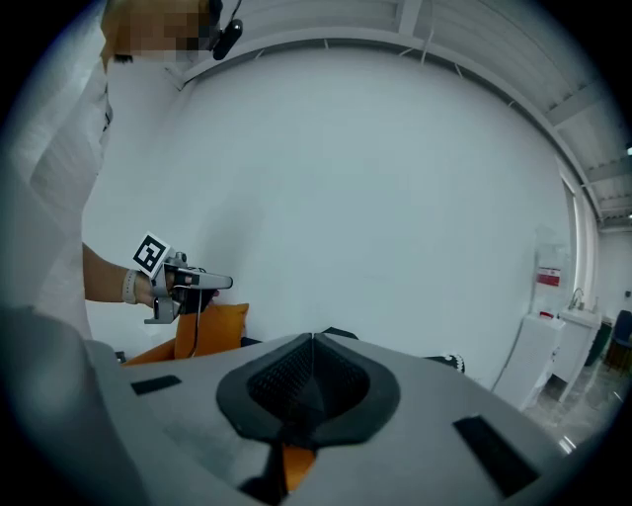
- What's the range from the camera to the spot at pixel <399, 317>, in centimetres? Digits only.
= 56.2
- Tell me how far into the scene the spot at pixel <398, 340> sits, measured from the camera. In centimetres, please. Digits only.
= 56.3
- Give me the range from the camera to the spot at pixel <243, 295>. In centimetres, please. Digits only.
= 64.6
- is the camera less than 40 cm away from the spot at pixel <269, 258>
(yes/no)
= no
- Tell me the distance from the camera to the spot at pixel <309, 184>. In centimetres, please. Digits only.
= 60.4
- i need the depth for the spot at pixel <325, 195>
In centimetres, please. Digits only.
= 59.7
